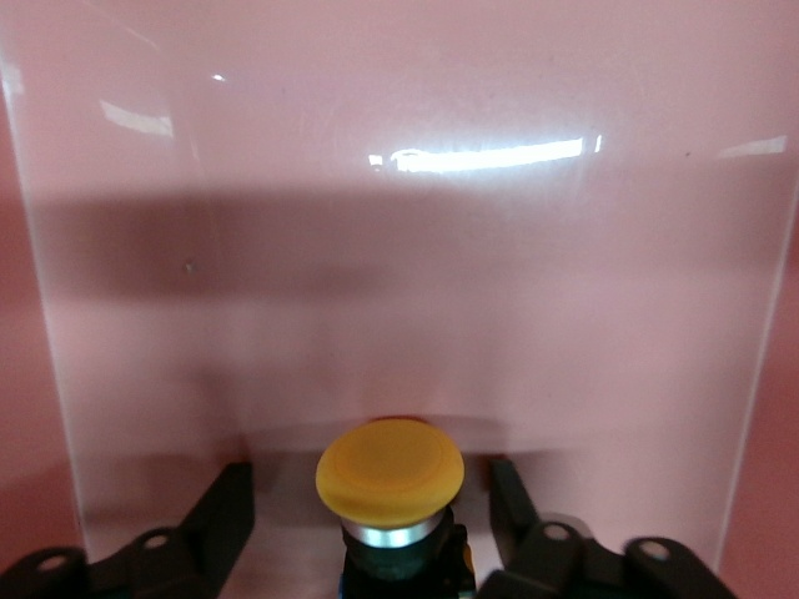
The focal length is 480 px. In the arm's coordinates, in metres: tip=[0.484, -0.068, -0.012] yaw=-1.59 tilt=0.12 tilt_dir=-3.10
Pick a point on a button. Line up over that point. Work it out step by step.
Button: at (390, 486)
Where the gripper would land: (370, 477)
Error right in the image ~ 0.008 m
Error up in the image ~ 0.021 m
Image right, in the arm's axes = (cos(yaw), sin(yaw)) = (cos(-1.59), sin(-1.59)) = (-0.019, -1.000)
Image up, in the arm's axes = (-sin(yaw), cos(yaw)) = (1.000, -0.019)
Move = error right * image right + error up * image up = 0.008 * (-0.019, -1.000) + 0.021 * (1.000, -0.019) = (0.021, -0.008) m
Target = tip + move = (0.484, -0.068) + (0.021, -0.008) = (0.505, -0.076) m
Length of the move = sqrt(0.021**2 + (-0.008)**2) = 0.022 m
Already lined up (within 0.02 m)? 0.022 >= 0.02, so no
